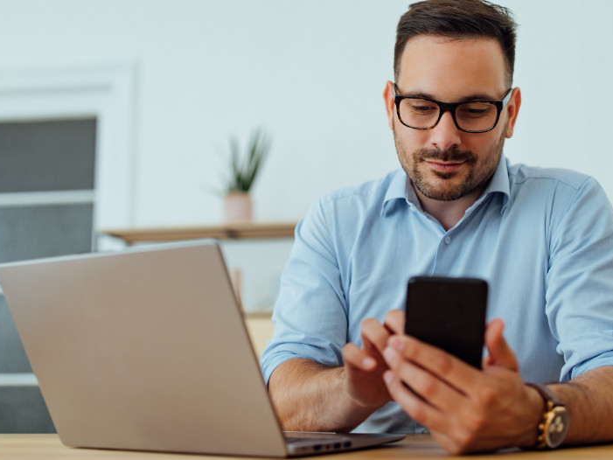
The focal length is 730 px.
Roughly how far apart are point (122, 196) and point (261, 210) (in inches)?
25.3

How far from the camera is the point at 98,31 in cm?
353

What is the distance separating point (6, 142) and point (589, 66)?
2706mm

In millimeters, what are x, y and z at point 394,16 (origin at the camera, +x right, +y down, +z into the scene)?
(398, -962, 3281)

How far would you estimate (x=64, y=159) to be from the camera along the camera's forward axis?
138 inches

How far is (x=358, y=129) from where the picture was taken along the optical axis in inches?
127

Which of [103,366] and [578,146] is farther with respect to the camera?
[578,146]

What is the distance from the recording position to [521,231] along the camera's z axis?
1.29 meters

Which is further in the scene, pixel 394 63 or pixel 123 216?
pixel 123 216

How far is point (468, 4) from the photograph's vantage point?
1331 millimetres

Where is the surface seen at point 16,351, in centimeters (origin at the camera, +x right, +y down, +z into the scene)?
(-133, 56, 338)

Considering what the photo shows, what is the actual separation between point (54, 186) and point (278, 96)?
1149 mm

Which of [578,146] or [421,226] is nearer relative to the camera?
[421,226]

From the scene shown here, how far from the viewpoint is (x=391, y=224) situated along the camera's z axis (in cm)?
139

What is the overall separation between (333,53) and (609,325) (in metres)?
2.44

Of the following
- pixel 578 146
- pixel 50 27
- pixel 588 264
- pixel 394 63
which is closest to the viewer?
pixel 588 264

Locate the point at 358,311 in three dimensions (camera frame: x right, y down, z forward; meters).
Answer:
(0.10, 0.15, 1.35)

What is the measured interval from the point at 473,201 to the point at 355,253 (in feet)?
0.80

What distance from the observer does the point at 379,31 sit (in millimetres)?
3281

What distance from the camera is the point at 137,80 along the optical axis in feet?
11.3

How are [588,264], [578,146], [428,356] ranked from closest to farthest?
[428,356], [588,264], [578,146]

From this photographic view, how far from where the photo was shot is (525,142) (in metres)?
3.04

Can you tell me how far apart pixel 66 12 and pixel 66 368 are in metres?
3.10
